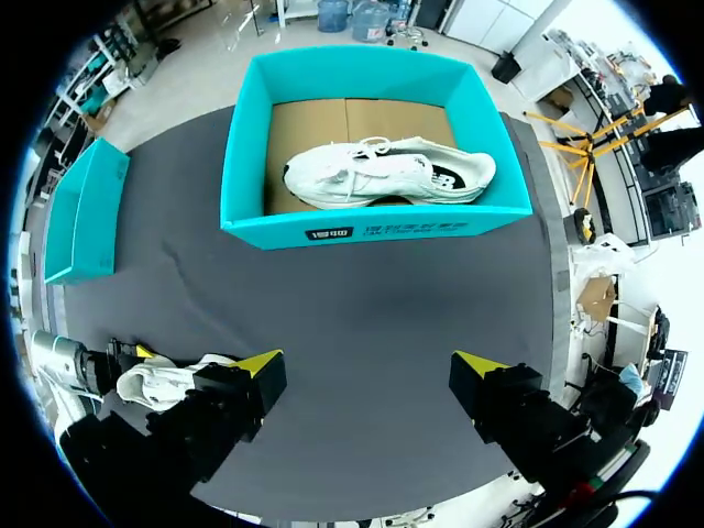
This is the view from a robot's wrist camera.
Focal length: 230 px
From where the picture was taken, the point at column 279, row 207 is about 33cm away.
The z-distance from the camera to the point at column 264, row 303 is 32cm.
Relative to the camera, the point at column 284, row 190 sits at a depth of 34cm.
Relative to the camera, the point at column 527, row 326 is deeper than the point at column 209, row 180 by 7cm.
